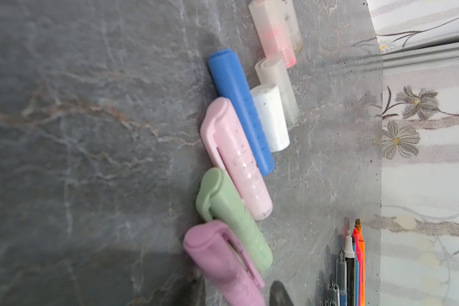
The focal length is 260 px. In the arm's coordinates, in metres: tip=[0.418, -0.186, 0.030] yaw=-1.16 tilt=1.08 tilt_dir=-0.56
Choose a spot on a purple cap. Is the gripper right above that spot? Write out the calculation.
Purple cap: pixel (223, 270)
Where the gripper would land: (232, 289)
Error right in the image: about -0.004 m
Error up in the image: about 0.007 m
Image right, in the arm's axes = (cos(yaw), sin(yaw)) = (cos(-1.16), sin(-1.16)) = (0.399, -0.917)
Image up, in the arm's axes = (-sin(yaw), cos(yaw)) = (0.917, 0.399)
Move = error right * image right + error up * image up = -0.004 * (0.399, -0.917) + 0.007 * (0.917, 0.399) = (0.005, 0.006) m
Goal = tip + move = (0.418, -0.186) + (0.005, 0.006) = (0.423, -0.180) m
Distance to move = sqrt(0.005^2 + 0.006^2) = 0.008 m
Lined up (within 0.02 m)? 0.008 < 0.02, so yes
